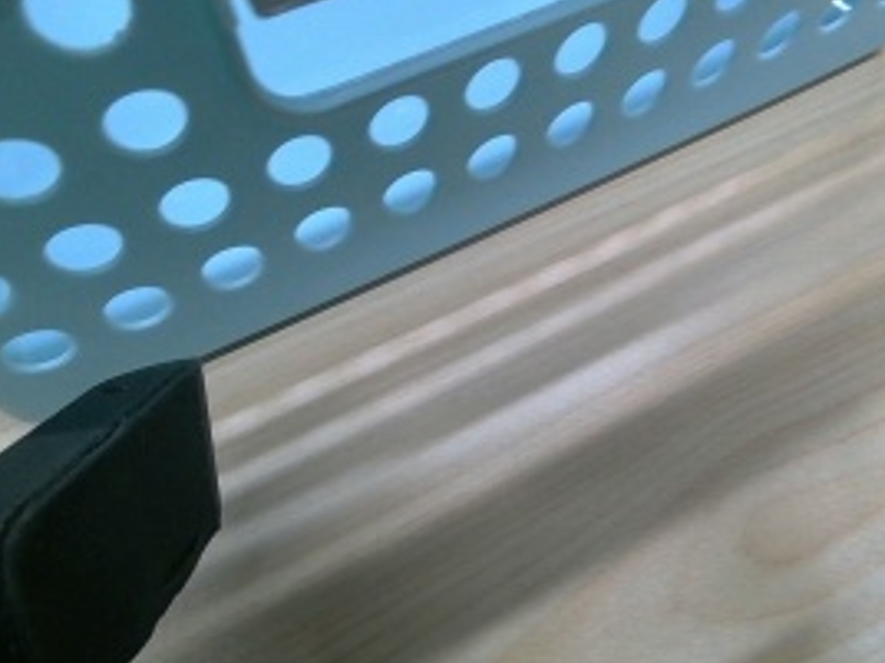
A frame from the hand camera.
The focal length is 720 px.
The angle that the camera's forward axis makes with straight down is 30 degrees.
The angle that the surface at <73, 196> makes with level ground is 89 degrees.
